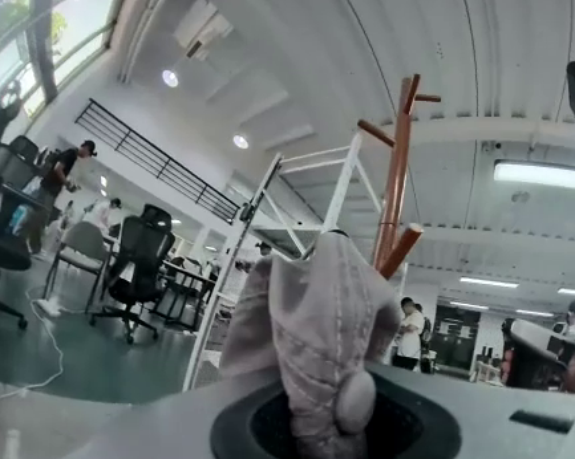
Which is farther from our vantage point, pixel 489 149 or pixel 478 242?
pixel 478 242

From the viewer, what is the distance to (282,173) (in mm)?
1359

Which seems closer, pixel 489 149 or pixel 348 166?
pixel 348 166

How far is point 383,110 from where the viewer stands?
1.680 meters

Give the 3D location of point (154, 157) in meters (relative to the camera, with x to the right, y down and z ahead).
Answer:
(-3.903, -2.178, 5.534)

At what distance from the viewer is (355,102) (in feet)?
5.709

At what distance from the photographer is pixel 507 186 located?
1.489 meters

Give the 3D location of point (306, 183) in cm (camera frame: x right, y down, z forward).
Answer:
(12.0, -31.4, 136.9)

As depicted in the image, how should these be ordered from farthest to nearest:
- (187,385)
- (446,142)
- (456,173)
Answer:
(456,173) > (446,142) > (187,385)

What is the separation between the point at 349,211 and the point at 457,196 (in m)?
1.888

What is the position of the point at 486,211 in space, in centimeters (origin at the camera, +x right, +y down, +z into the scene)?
(271.2, -37.6, 197.4)

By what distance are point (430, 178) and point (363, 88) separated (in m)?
1.377

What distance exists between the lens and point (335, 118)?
1.858 meters

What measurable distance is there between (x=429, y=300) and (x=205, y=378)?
615.5 cm

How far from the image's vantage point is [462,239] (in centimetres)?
260.4

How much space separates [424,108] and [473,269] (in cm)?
425.8

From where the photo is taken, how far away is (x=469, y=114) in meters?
1.232

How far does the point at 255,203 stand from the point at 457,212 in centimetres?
287.3

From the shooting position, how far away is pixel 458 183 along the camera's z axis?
1920mm

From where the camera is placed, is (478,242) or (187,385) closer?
(187,385)

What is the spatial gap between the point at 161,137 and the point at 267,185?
5.606 metres

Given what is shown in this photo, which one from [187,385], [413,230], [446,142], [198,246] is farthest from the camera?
[198,246]

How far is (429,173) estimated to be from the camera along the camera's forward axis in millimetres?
2039
